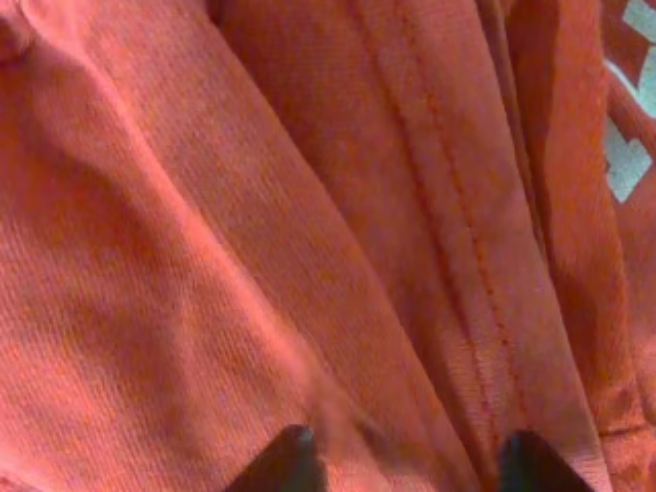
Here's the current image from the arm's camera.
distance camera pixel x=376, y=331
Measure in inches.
about 4 in
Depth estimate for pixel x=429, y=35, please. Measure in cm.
about 9 cm
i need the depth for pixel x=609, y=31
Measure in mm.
about 101 mm
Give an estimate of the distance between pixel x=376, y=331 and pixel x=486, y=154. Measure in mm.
about 29 mm
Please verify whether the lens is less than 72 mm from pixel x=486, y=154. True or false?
false
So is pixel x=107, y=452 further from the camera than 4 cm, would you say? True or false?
true
